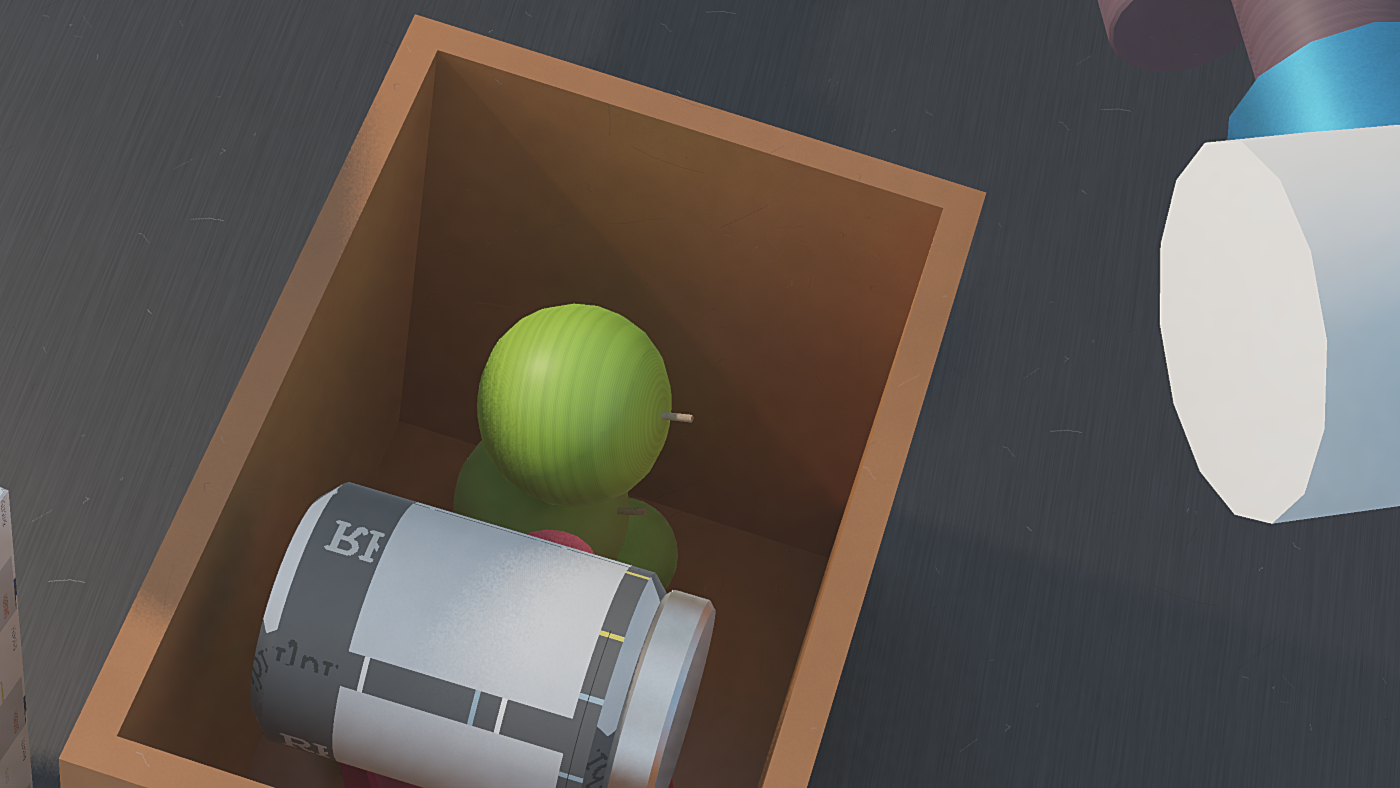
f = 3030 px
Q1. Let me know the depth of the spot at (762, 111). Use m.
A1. 1.31m

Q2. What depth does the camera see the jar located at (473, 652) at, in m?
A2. 0.87m

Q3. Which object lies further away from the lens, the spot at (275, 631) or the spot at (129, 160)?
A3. the spot at (129, 160)

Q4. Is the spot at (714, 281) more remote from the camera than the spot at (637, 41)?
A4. no

